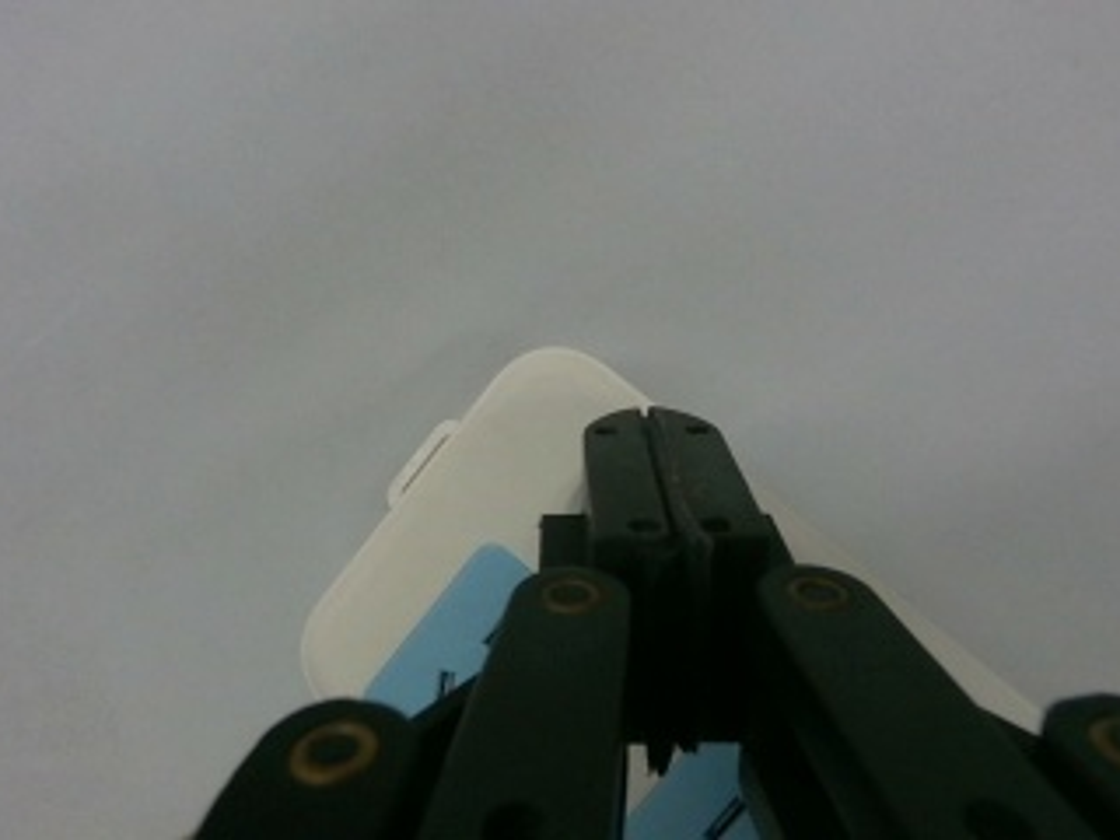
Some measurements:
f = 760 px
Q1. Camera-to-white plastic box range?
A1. 0.119 metres

